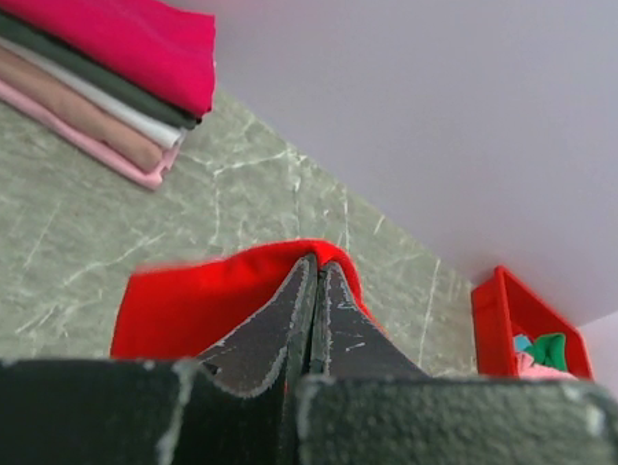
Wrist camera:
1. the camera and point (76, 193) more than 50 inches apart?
no
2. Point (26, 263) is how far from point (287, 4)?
17.5 inches
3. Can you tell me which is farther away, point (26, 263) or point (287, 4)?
point (287, 4)
